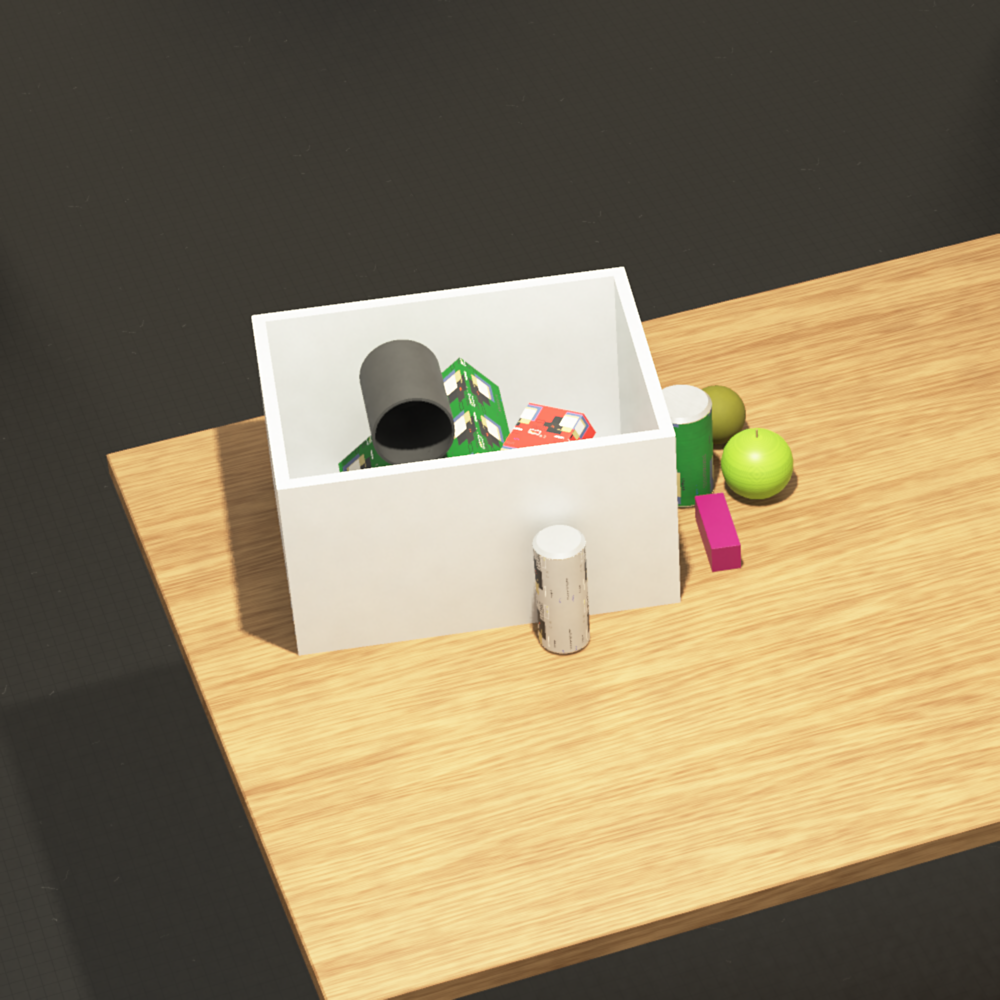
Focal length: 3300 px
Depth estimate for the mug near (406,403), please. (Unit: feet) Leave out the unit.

11.3

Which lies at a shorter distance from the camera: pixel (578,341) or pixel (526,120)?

pixel (578,341)

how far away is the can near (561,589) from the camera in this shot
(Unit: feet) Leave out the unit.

10.9

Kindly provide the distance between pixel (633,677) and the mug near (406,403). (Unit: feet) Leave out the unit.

1.2

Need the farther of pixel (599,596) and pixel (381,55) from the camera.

pixel (381,55)

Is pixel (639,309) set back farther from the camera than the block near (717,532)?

yes

